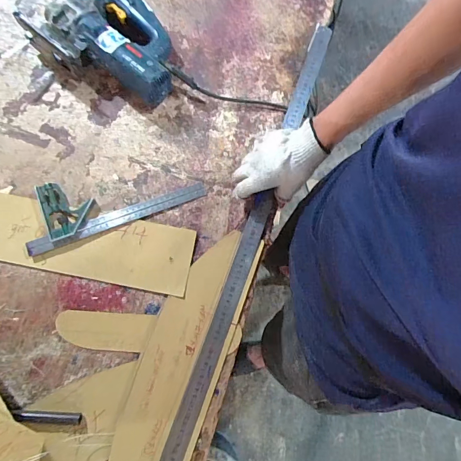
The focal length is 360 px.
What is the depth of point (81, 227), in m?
0.58
